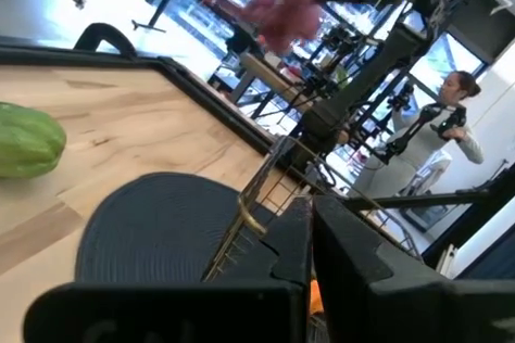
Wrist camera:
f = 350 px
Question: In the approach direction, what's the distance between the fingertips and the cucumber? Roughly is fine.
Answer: ~150 mm.

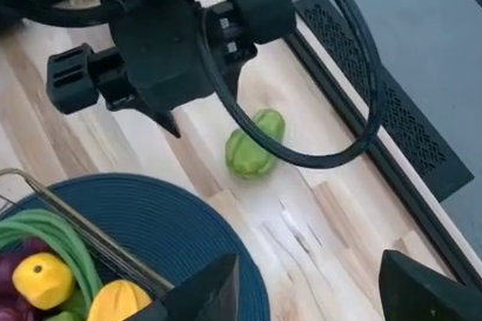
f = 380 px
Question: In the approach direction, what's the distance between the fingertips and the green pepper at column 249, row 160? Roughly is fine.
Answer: ~353 mm.

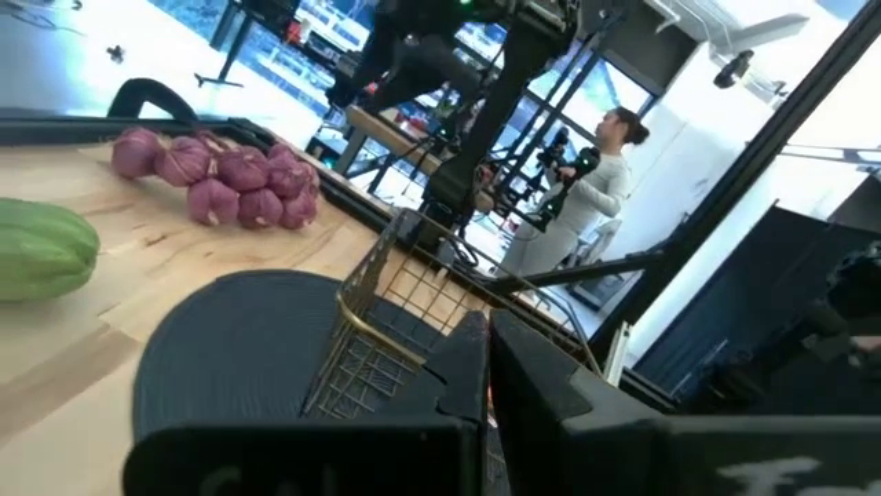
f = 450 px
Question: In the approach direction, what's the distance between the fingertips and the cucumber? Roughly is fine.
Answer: ~142 mm.

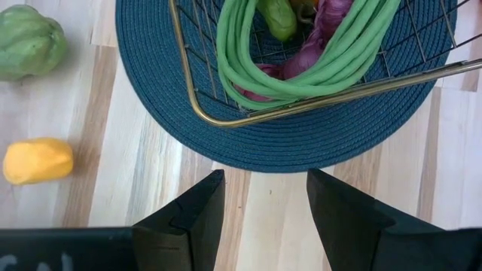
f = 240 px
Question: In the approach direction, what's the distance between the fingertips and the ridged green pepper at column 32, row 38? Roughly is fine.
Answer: ~164 mm.

